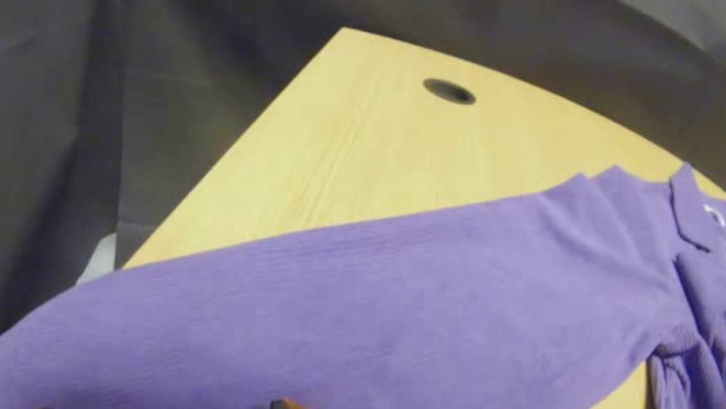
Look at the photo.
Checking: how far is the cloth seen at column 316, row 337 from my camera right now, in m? Looks like 0.169 meters.
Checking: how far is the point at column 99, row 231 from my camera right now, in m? Looks like 0.805 meters.
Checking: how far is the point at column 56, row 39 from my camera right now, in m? Looks like 0.525 meters.
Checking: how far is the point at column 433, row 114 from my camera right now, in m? Looks like 0.392 meters.
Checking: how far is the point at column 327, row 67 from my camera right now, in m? Looks like 0.434 meters.
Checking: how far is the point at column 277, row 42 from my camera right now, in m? Looks like 0.658 meters.
